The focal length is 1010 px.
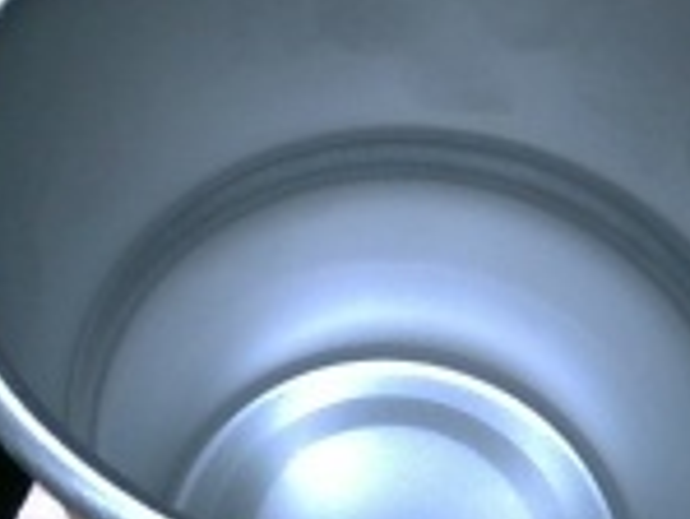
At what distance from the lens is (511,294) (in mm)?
119

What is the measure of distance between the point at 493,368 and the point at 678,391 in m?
0.03

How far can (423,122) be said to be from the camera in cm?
10.7

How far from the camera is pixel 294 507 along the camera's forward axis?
0.377 feet

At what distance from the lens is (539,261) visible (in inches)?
4.51

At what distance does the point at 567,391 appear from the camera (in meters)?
0.12

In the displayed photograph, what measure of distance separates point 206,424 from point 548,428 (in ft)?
0.13

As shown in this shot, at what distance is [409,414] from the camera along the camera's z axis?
12.5 cm

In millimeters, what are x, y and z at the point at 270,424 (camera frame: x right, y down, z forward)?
(-9, 20, 122)

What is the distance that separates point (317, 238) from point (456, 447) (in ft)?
0.10

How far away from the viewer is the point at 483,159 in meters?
0.11

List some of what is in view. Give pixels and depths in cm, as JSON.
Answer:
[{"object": "steel cup", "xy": [470, 340], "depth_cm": 12.4}]

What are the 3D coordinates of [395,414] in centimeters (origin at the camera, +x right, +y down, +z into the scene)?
(0.6, 1.9, 12.5)

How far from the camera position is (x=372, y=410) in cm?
12.6
